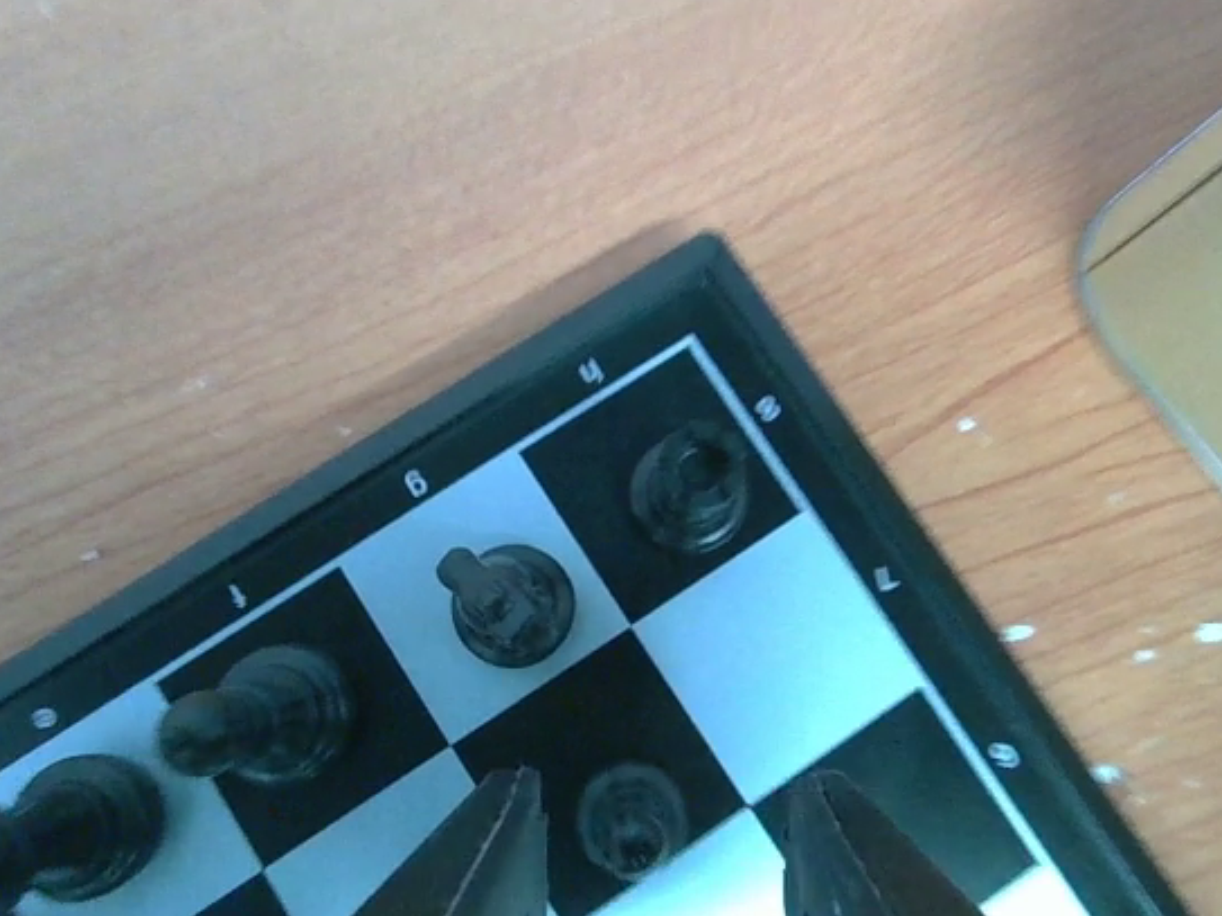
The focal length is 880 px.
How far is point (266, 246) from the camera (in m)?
0.156
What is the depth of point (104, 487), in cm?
14.9
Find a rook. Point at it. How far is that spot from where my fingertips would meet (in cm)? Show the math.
Where the fingertips would meet: at (669, 831), depth ≈ 9.5 cm
Rook: at (692, 485), depth ≈ 12.8 cm
Ahead = object depth − fingertip depth = 12.8 − 9.5 = 3.3 cm
Right of the fingertips ≈ 0.4 cm
Down from the fingertips ≈ -3.8 cm
Distance = √(ahead² + right² + down²) = √(3.3² + 0.4² + (-3.8)²) = 5.0 cm
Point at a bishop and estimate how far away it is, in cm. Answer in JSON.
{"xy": [262, 716], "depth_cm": 10.8}
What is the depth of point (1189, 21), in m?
0.168
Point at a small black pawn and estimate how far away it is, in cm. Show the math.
Location: (635, 822)
Edges: (585, 849), (676, 788)
Apparent span = √((676 − 585)² + (849 − 788)²) = 110 px
Actual span ≈ 1.6 cm
Distance from the camera = focal length × actual span / apparent span = 880 × 1.6 / 110 = 12.8 cm
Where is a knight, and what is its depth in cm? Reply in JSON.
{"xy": [509, 604], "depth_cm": 10.2}
